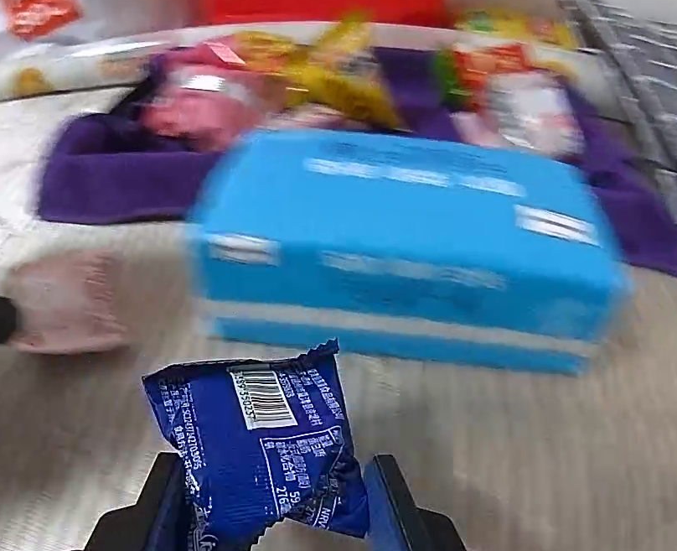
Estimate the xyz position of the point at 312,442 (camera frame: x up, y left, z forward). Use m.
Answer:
(-0.037, 0.005, 0.111)

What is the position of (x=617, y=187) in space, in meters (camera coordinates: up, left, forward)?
(0.051, -0.153, 0.251)

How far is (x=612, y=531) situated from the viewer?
14.5 centimetres

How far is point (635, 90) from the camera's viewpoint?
0.330m

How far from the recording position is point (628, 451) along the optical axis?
0.169m

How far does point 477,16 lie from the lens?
46.8 cm

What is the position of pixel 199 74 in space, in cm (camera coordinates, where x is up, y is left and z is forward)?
(12.5, 8.1, 29.0)

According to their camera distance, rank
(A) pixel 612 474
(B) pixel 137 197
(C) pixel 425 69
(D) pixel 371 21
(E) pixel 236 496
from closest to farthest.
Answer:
1. (E) pixel 236 496
2. (A) pixel 612 474
3. (B) pixel 137 197
4. (C) pixel 425 69
5. (D) pixel 371 21

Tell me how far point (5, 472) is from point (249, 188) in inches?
5.57

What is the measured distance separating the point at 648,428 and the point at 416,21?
15.51 inches

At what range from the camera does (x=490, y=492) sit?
15.8cm

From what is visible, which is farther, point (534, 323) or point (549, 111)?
point (549, 111)

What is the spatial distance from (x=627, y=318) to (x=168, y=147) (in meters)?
0.282

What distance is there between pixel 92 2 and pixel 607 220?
1.530 ft

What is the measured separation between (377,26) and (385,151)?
0.258 meters

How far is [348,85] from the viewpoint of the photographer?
0.309 meters

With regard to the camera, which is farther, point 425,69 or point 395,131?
point 425,69

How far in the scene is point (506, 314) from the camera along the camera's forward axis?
0.590ft

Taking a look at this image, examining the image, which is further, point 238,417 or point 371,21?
point 371,21

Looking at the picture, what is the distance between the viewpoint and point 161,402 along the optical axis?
0.376 ft

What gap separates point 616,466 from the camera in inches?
6.46

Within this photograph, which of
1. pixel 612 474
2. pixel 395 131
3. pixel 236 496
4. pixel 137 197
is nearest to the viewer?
pixel 236 496

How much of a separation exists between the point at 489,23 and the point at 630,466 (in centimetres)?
44.2
